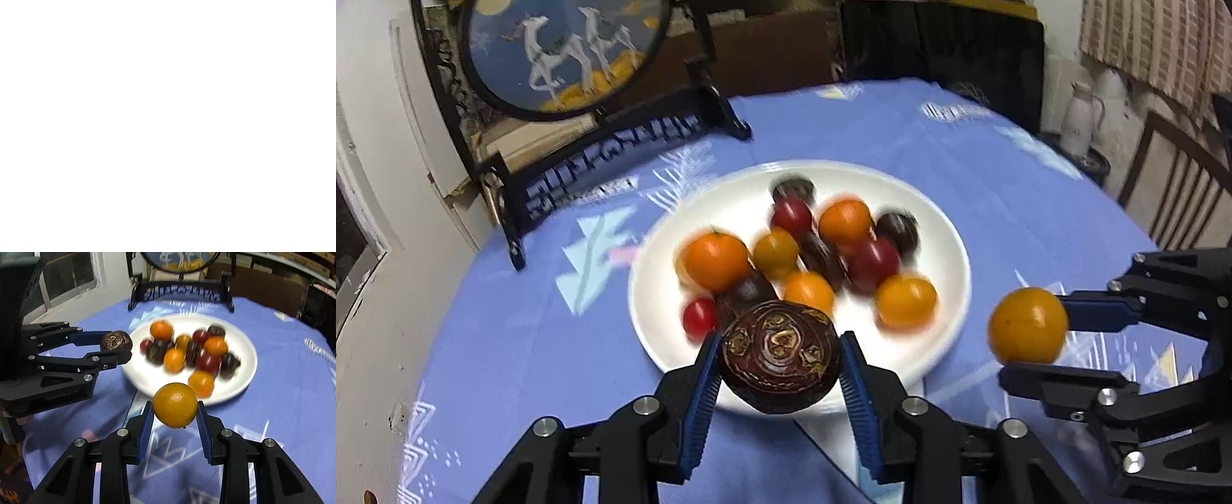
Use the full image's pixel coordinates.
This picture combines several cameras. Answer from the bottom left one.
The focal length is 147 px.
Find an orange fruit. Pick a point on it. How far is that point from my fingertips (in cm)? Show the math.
Where the fingertips would meet: at (176, 408), depth ≈ 12.9 cm
Orange fruit: at (175, 405), depth ≈ 10.2 cm
Forward = object depth - fingertip depth = 10.2 - 12.9 = -2.7 cm
Right of the fingertips ≈ -0.1 cm
Down from the fingertips ≈ -1.0 cm
Straight-line distance = √(forward² + right² + down²) = √((-2.7)² + (-0.1)² + (-1.0)²) = 2.9 cm
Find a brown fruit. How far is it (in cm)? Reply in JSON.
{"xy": [116, 344], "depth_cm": 15.2}
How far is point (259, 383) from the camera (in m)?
0.235
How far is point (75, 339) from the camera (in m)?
0.140
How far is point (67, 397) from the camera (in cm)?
8.3
